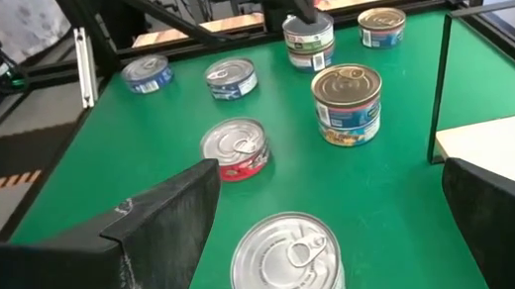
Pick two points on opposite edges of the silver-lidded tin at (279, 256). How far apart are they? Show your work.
Real span ≈ 8.6 cm
Edges: (233, 256), (341, 256)
Span in pixels = 341 - 233 = 108 px
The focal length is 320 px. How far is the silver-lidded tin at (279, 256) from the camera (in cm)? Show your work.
Depth = focal length × real span / span in pixels = 320 × 8.6 / 108 = 25.5 cm
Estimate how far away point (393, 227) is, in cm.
32.2
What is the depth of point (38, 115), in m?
2.169
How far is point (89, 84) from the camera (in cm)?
60.3
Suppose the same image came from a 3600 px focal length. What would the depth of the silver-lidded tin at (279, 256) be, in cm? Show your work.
Depth = focal length × real span / span in pixels = 3600 × 8.6 / 108 = 286.7 cm
